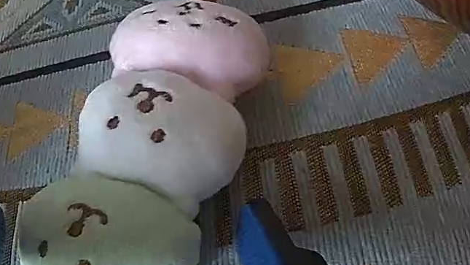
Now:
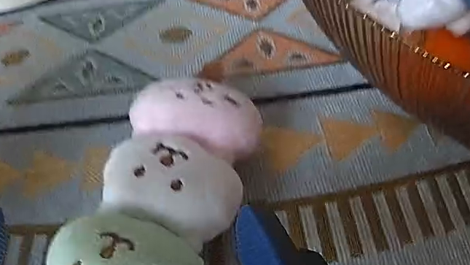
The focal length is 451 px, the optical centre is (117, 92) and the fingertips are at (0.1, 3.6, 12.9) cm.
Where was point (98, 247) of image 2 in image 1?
[66, 223]
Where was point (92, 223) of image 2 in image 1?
[61, 192]
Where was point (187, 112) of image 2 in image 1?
[172, 40]
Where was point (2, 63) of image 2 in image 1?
out of view
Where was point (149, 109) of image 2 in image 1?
[128, 42]
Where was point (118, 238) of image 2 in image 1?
[89, 210]
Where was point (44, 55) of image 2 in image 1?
out of view
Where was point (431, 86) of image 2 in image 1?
out of view
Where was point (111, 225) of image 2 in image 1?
[83, 192]
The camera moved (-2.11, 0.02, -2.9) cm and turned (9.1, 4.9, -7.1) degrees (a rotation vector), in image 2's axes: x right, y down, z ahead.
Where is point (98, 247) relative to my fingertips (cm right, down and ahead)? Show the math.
Same point in image 1: (66, 223)
Lens distortion: small
With the camera's turn undone = (66, 223) rotated by (-9.1, -4.9, 7.1) degrees = (0, 297)
Parallax in x = 0 - 98 = -98 px
Pixels from centre = 0 - 117 = -117 px
Depth = (focal length * move right - pixels from centre * move ahead) / parallax = (451 * (-2.11) - (-117) * (-2.9)) / (-98) = (-951.61 - 339.3) / (-98) = -1290.91 / (-98) = 13.2 cm
Right of the camera: about -0.6 cm
Down from the camera: about 4.7 cm
From the fingertips = (right, down, depth) - fingertips = (-0.6, 4.7, 13.2) - (0.1, 3.6, 12.9) = (-0.7, 1.1, 0.3) cm
If I closed now, would that point be between the fingertips? maybe
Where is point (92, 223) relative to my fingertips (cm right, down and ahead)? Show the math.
Same point in image 1: (61, 192)
Lens distortion: small
With the camera's turn undone = (61, 192) rotated by (-9.1, -4.9, 7.1) degrees = (0, 262)
Parallax in x = 0 - 92 = -92 px
Pixels from centre = 0 - 117 = -117 px
Depth = (focal length * move right - pixels from centre * move ahead) / parallax = (451 * (-2.11) - (-117) * (-2.9)) / (-92) = (-951.61 - 339.3) / (-92) = -1290.91 / (-92) = 14.0 cm
Right of the camera = (x - centre x) * depth / focal length = (92 - 117) * 14.0 / 451 = -0.8 cm
Down from the camera = (y - centre y) * depth / focal length = (223 - 92) * 14.0 / 451 = 4.1 cm
From the fingertips = (right, down, depth) - fingertips = (-0.8, 4.1, 14.0) - (0.1, 3.6, 12.9) = (-0.9, 0.5, 1.1) cm
If I closed now, would that point be between the fingertips? maybe
